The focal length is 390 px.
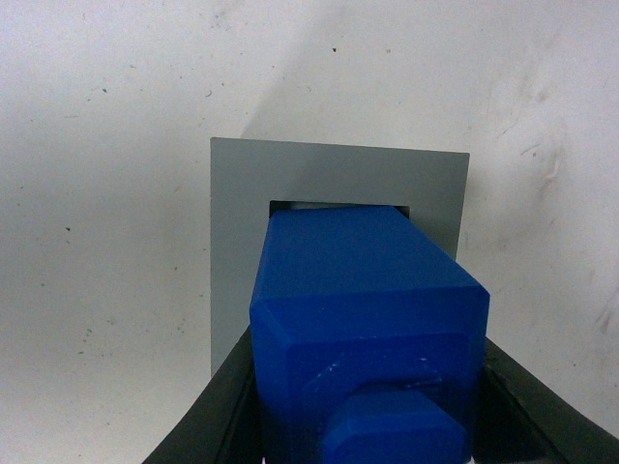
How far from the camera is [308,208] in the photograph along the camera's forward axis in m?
0.139

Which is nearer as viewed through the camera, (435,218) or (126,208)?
(435,218)

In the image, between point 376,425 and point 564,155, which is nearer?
point 376,425

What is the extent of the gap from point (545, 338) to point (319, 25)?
235mm

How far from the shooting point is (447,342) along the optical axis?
0.230 ft

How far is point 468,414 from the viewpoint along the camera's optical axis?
2.99 inches

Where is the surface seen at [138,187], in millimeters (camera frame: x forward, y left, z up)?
(201, 90, 26)

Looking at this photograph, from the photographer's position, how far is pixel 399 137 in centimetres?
20.8

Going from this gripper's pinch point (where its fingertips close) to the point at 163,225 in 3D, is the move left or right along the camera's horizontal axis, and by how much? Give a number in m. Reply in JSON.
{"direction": "left", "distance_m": 0.086}

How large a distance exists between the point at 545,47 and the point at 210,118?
0.612 feet

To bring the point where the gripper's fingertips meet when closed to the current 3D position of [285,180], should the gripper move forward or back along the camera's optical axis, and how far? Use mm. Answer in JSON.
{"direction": "forward", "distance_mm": 33}

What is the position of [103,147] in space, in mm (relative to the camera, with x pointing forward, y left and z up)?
(196, 105, 46)

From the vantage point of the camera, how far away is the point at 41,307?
208mm

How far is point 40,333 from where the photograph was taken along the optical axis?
0.211 metres

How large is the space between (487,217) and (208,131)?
0.543 feet

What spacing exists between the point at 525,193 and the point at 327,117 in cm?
12.6

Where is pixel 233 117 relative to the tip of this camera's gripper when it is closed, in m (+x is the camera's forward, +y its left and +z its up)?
(0.100, 0.048, 0.085)

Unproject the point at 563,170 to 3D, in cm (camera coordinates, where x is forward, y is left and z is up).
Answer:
(22.7, -15.1, 3.9)

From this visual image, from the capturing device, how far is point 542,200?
8.98 inches

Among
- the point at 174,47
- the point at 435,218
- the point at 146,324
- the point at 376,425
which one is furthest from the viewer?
the point at 146,324

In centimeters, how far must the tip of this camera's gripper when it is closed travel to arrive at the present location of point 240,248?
5.4

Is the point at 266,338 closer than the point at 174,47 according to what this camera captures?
Yes

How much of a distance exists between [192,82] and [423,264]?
0.163 meters

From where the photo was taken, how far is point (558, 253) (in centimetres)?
23.7

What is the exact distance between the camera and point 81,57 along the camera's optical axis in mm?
187

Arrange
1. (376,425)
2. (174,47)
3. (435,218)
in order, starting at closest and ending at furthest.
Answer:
(376,425), (435,218), (174,47)

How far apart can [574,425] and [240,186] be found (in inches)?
4.33
